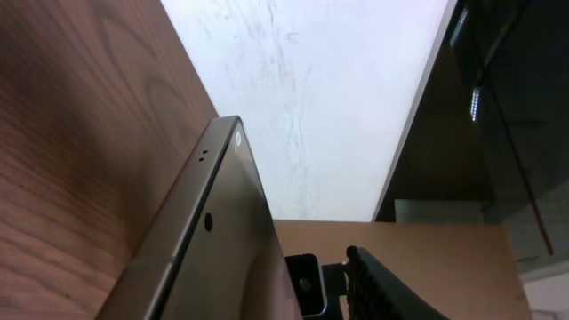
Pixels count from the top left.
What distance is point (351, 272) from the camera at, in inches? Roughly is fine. 3in
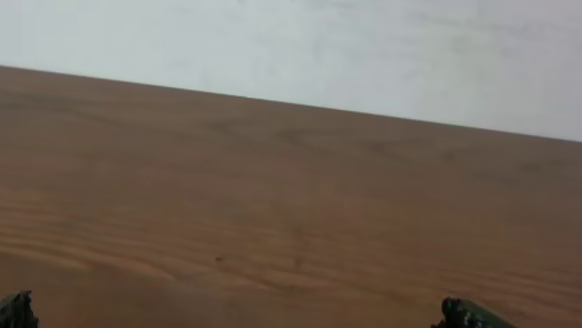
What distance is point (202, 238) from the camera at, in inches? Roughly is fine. 14in
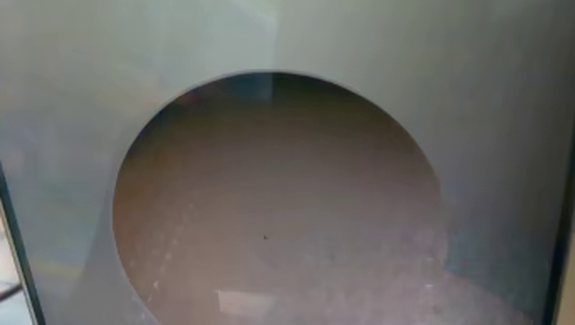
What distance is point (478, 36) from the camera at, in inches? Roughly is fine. 3in
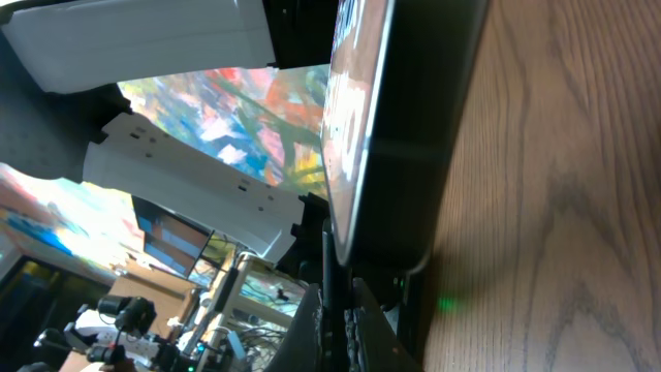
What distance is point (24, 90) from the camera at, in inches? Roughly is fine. 9in
